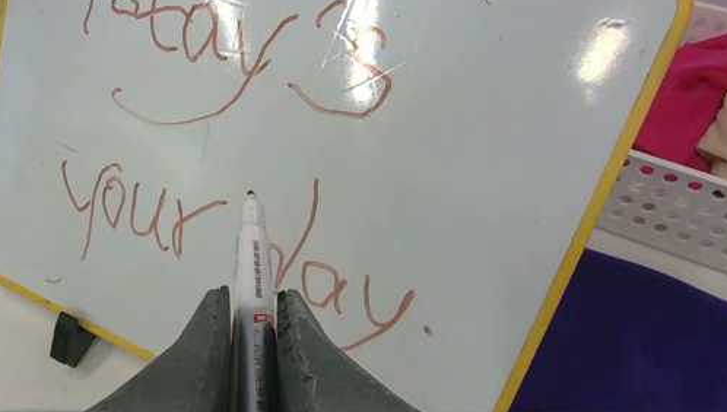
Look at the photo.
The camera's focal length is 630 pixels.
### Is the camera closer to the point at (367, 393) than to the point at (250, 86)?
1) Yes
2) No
1) Yes

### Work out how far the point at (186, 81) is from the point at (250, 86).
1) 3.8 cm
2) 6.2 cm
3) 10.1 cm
1) 3.8 cm

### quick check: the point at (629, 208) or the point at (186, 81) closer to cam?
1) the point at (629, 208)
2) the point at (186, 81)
2) the point at (186, 81)

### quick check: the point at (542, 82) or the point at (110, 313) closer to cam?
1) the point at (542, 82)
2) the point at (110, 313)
1) the point at (542, 82)

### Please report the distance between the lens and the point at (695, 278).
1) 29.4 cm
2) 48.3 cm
2) 48.3 cm

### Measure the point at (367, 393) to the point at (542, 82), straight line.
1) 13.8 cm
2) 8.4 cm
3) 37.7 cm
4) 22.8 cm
4) 22.8 cm

